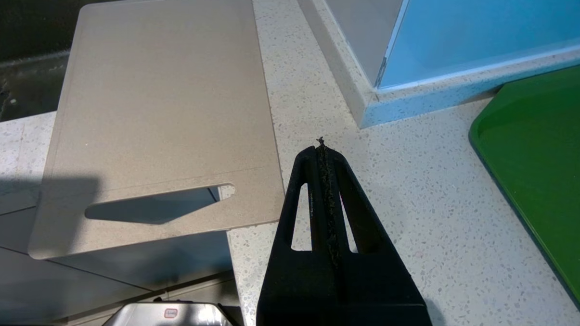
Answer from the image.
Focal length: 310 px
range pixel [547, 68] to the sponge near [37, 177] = not in the image
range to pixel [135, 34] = 43.3 centimetres
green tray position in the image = [544, 167]
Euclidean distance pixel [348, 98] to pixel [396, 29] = 10.3 centimetres
